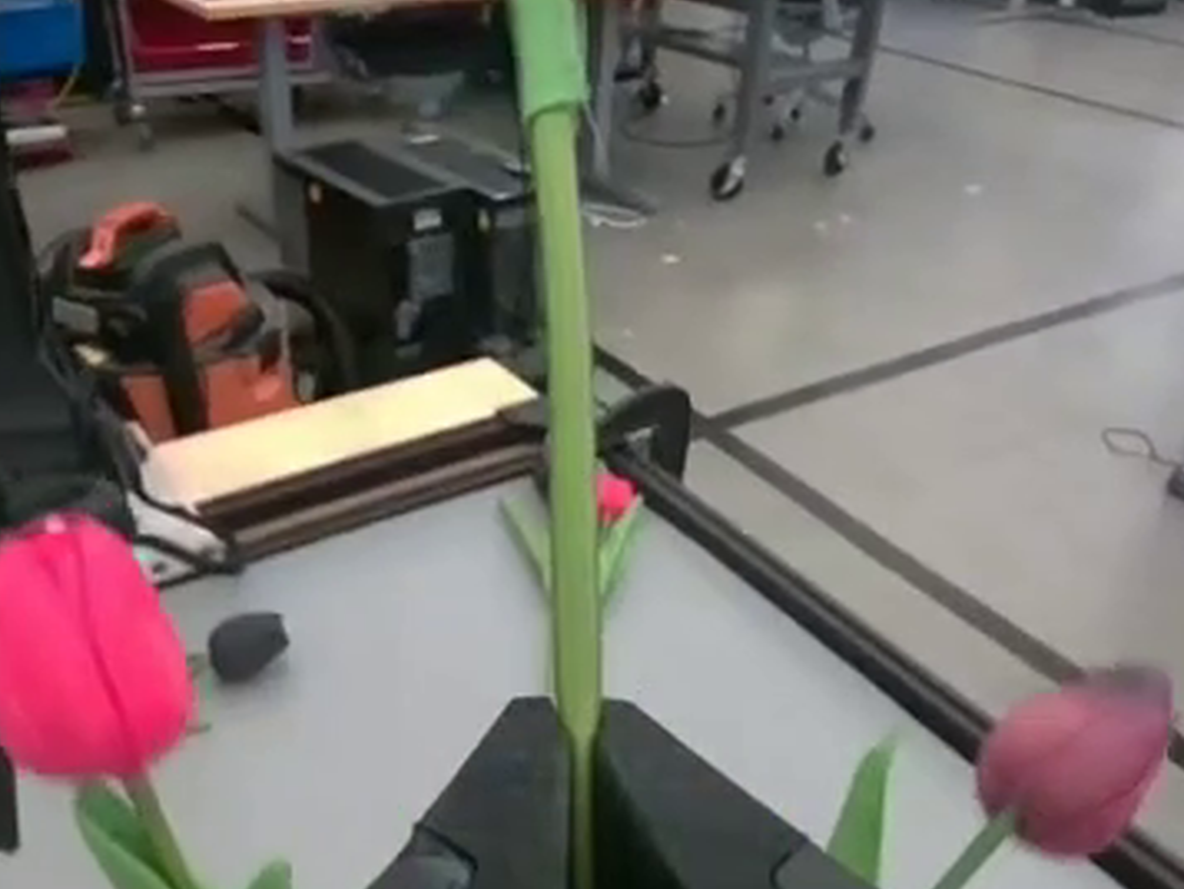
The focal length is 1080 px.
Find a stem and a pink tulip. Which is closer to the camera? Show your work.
Stem: at (983, 847), depth ≈ 23.1 cm
Pink tulip: at (84, 678), depth ≈ 18.4 cm
Comparison: 18.4 < 23.1
Answer: pink tulip
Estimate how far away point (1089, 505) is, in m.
2.283
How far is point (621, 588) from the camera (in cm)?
67.1
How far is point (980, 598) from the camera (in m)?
2.021
